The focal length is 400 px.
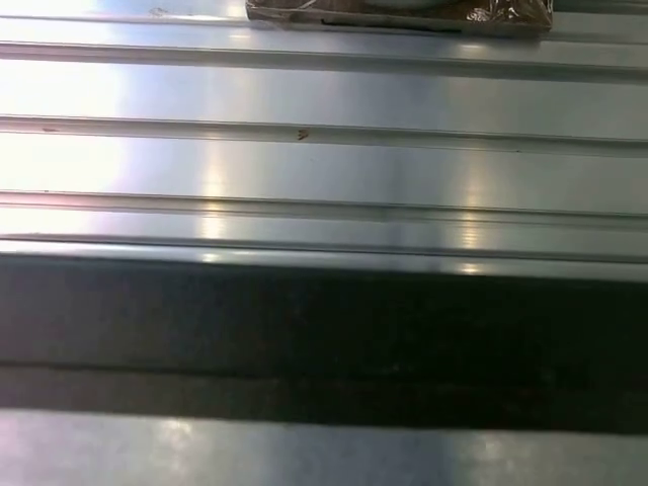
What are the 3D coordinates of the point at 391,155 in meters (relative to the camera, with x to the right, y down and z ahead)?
(0.036, -0.048, 0.208)

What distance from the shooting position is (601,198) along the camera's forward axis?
20.5 centimetres

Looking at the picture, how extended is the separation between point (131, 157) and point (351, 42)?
5.15 inches

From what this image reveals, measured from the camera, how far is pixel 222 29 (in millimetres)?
213

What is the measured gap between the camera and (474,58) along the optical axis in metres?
0.21

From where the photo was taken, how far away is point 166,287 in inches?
7.39

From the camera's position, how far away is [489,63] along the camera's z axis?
214 millimetres

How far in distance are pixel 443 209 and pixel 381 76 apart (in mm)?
78

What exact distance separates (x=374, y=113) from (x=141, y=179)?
12.5 centimetres

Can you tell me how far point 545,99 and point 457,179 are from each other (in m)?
0.07

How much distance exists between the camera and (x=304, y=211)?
20.3cm

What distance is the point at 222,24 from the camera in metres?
0.21

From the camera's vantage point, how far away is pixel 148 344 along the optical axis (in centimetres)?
20.1

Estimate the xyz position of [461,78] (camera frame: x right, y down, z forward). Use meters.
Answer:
(0.075, -0.091, 0.214)

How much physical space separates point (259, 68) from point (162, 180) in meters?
0.08

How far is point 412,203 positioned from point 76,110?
183 millimetres

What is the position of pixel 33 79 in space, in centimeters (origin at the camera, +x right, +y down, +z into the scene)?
(-15.3, -8.9, 21.1)

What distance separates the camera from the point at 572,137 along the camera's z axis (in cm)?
20.9
